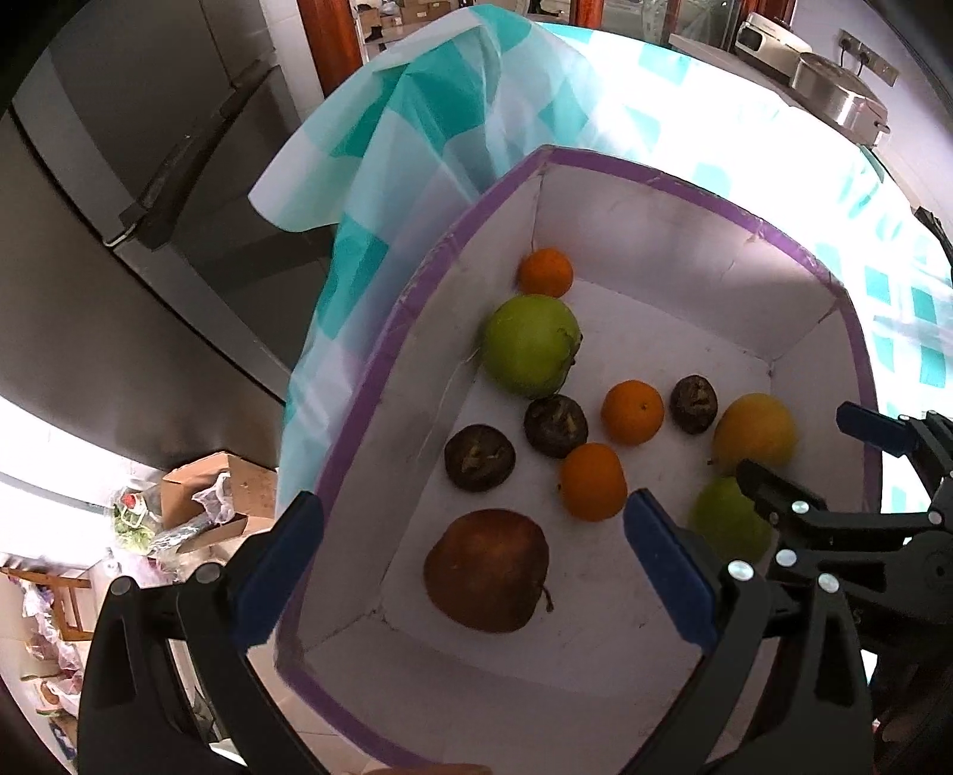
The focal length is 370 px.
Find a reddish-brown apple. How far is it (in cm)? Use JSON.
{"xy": [486, 569], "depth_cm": 15.4}
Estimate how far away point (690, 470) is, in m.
0.222
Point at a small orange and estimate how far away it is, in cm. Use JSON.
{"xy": [545, 272], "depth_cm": 25.1}
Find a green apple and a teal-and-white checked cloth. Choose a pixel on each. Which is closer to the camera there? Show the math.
Green apple: at (529, 346), depth ≈ 20.1 cm
Teal-and-white checked cloth: at (429, 120), depth ≈ 15.1 cm
Comparison: 15.1 < 20.1
Answer: teal-and-white checked cloth
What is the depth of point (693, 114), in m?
0.274
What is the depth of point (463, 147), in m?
0.178
